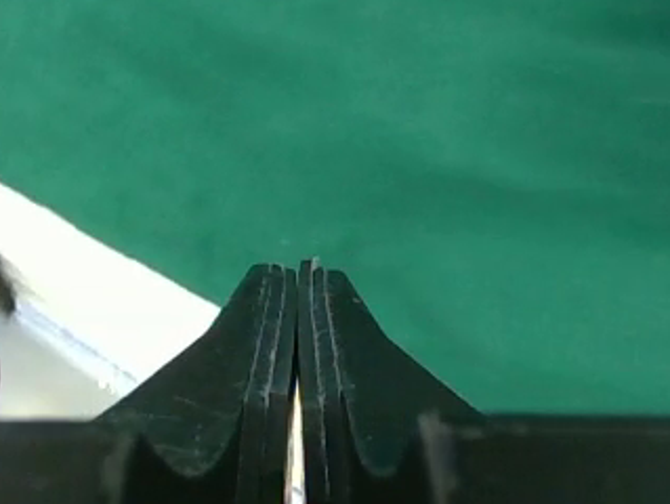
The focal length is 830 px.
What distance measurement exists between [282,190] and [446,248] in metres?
0.061

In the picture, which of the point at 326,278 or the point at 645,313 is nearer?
the point at 326,278

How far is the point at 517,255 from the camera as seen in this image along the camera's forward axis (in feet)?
0.729

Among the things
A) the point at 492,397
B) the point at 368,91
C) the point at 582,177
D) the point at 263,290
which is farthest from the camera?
the point at 492,397

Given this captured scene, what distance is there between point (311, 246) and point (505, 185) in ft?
0.291

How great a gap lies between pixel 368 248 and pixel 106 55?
0.374ft

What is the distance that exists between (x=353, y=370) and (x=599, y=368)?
157mm

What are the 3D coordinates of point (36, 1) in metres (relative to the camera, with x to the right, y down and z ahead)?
(-0.107, -0.090, 0.284)

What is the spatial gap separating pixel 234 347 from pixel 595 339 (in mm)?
150

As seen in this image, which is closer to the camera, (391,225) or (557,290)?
(557,290)

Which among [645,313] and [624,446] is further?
[645,313]

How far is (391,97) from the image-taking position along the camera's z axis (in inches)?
8.35

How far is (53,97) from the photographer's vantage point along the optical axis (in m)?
0.324

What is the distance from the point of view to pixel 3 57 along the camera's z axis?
32.8 centimetres

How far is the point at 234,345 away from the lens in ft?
0.332

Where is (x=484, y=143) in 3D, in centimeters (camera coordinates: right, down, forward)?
(3.7, -2.7, 20.4)

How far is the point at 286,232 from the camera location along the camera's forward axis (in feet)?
0.931

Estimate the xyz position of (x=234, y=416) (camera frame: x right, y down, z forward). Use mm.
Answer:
(-10, 15, 79)

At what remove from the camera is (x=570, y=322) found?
0.228 meters

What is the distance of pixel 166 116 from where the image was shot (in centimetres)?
28.2

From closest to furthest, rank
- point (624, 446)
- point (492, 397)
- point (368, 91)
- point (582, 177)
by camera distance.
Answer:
point (624, 446) → point (582, 177) → point (368, 91) → point (492, 397)

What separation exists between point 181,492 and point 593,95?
157mm

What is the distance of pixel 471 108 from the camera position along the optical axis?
0.199 meters
